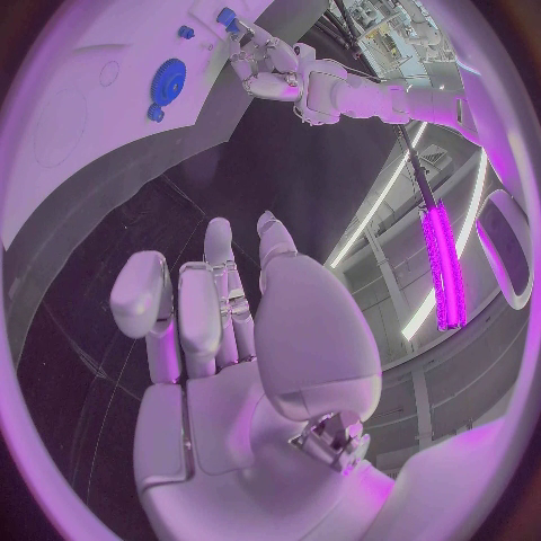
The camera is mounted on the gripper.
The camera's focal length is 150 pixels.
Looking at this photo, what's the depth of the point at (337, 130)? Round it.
93 centimeters.
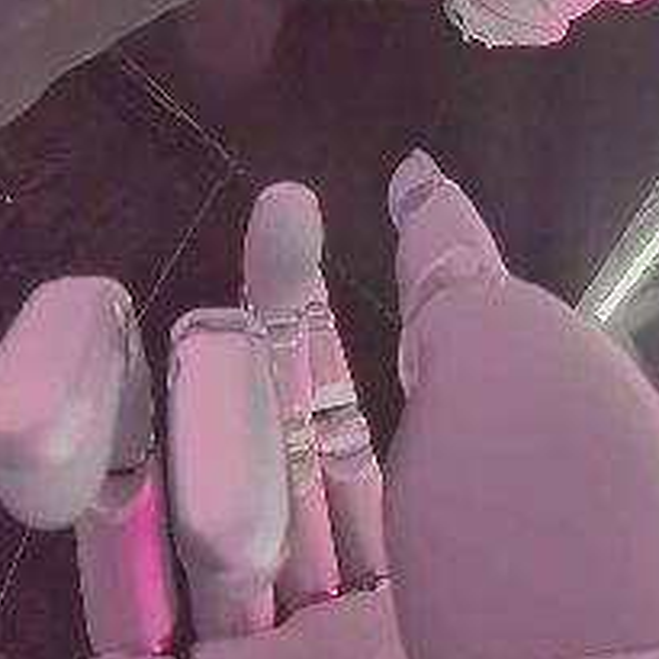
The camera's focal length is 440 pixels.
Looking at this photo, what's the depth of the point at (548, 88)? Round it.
100 centimeters.
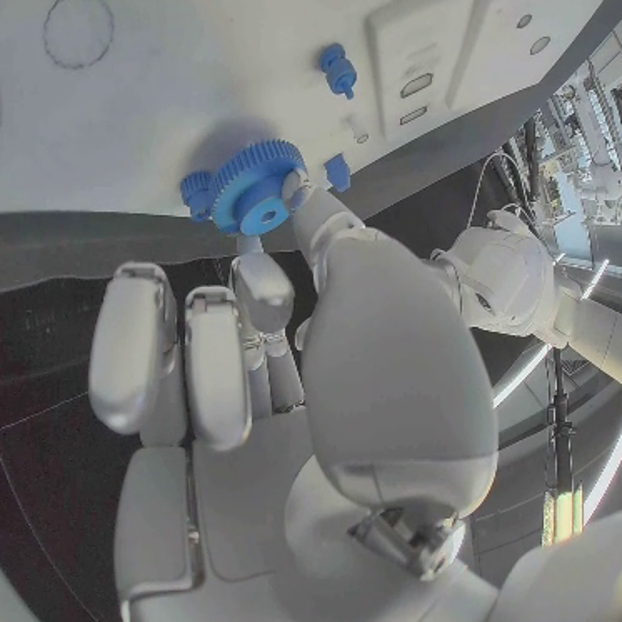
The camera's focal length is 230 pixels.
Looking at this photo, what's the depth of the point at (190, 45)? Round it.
5 centimeters.
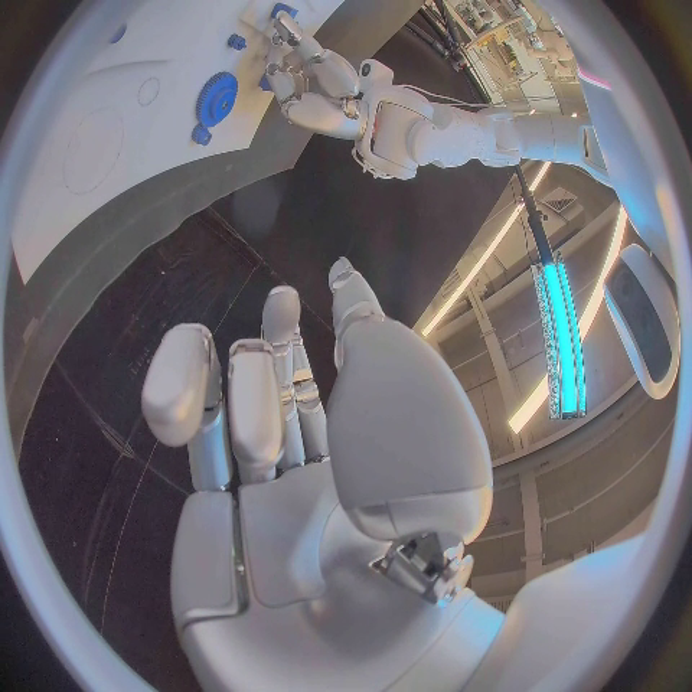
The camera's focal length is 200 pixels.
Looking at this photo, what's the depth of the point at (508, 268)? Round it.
264 centimeters.
